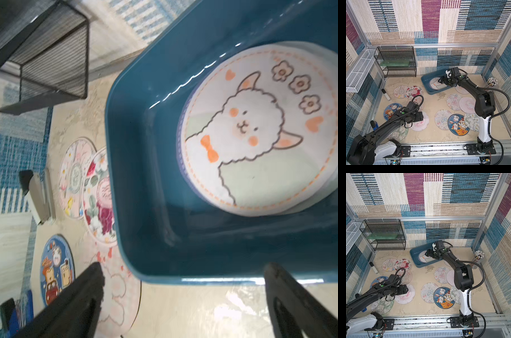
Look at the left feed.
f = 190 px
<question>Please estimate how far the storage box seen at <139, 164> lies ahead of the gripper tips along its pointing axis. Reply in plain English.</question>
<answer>Approx. 0.20 m.</answer>
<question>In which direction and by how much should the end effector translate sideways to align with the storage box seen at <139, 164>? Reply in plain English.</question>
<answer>Roughly 0.07 m to the left.</answer>
